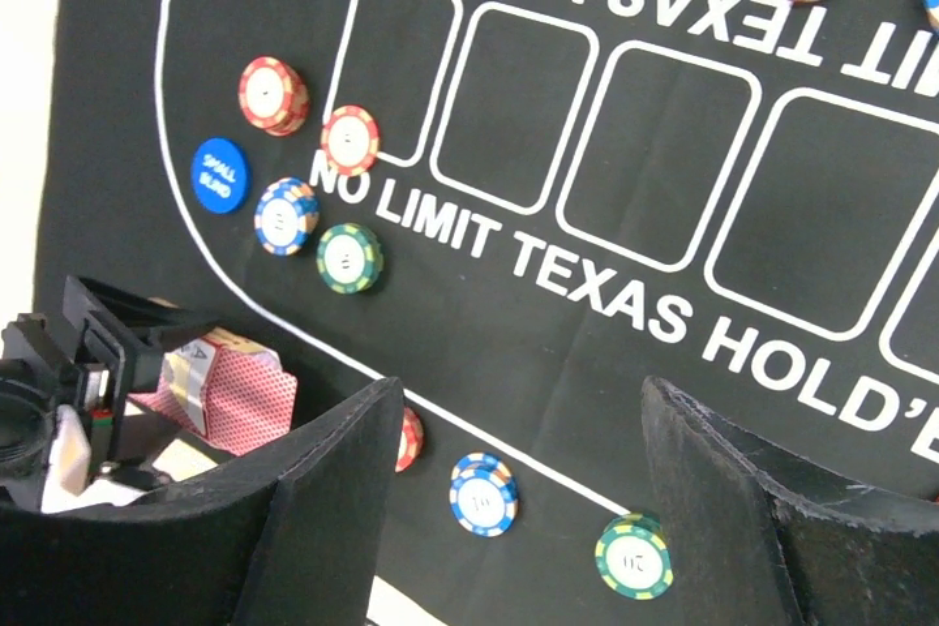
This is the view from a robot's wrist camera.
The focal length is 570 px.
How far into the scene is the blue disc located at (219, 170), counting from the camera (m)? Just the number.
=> 0.369
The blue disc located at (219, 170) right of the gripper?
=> no
